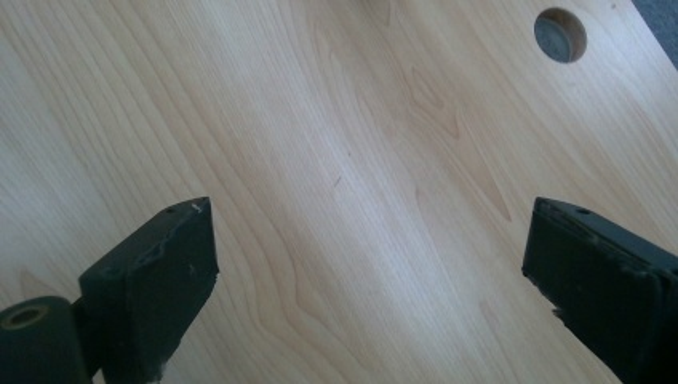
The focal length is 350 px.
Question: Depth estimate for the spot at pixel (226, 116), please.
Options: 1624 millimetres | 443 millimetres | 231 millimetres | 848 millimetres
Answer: 231 millimetres

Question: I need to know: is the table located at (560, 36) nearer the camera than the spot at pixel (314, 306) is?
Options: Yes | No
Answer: No

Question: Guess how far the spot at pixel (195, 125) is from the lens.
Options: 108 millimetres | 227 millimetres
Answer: 227 millimetres

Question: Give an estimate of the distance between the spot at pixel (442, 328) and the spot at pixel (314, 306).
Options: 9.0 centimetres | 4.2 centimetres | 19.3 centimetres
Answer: 9.0 centimetres

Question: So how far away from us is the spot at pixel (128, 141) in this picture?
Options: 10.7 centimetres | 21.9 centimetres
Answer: 21.9 centimetres

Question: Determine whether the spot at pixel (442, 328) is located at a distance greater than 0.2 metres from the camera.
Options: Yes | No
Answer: Yes

